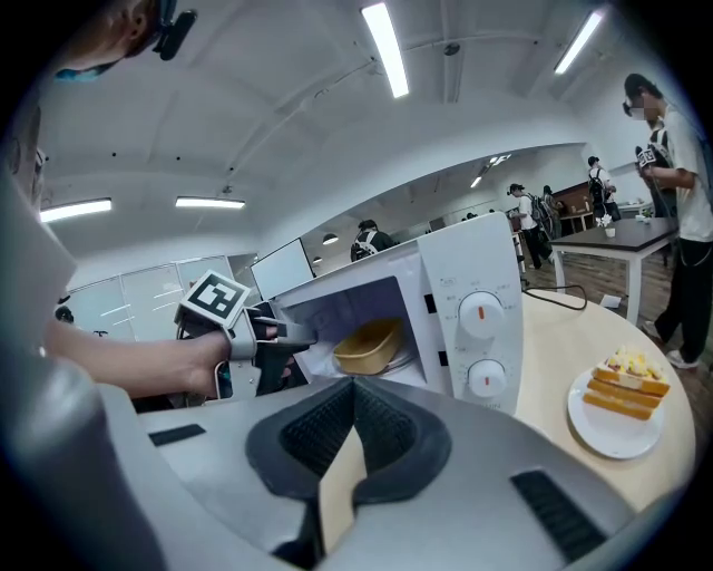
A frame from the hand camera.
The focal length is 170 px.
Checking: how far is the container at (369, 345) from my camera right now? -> The container at (369, 345) sits about 0.39 meters away.
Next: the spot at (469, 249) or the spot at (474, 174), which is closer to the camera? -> The nearer one is the spot at (469, 249).
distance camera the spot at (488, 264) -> 0.12 meters.
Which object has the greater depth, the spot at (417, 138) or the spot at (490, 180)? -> The spot at (490, 180) is deeper.
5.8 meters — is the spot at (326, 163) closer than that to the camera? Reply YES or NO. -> YES
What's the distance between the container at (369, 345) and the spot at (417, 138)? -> Close to 3.20 meters.
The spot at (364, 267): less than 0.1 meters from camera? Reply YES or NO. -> NO
